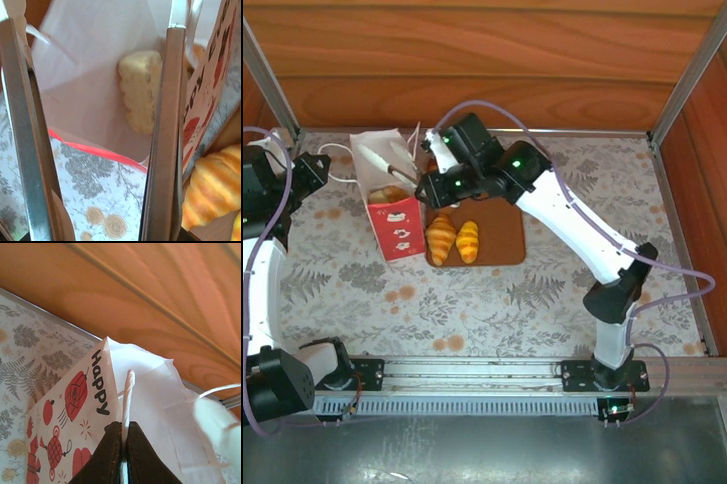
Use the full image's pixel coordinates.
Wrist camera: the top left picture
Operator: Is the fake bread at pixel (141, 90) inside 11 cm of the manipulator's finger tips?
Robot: No.
